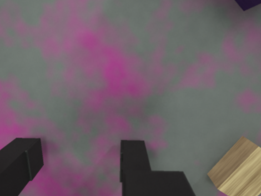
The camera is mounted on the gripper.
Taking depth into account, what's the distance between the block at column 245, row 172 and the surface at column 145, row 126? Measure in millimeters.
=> 59 millimeters
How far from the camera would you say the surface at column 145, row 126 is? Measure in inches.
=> 4.0 inches
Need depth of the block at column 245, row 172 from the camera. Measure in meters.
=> 0.092 meters
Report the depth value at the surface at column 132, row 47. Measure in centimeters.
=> 9.2 centimeters
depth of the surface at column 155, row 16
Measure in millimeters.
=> 89 millimeters
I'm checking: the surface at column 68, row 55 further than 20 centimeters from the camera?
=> no
